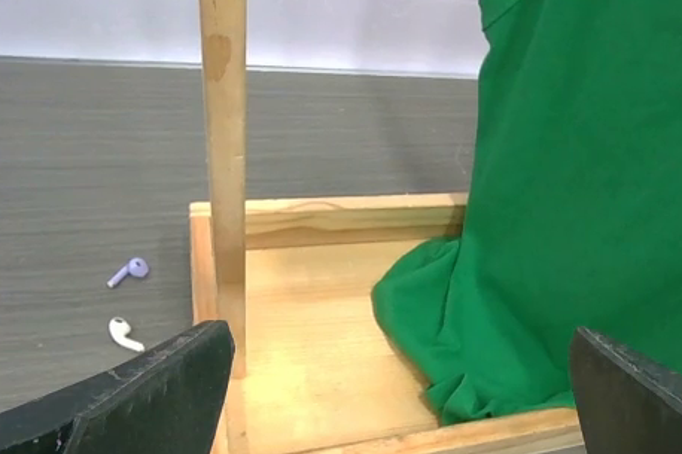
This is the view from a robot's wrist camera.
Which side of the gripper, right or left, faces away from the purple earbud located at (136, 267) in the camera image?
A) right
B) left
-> A
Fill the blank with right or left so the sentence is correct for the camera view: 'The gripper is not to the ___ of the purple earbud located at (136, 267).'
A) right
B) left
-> B
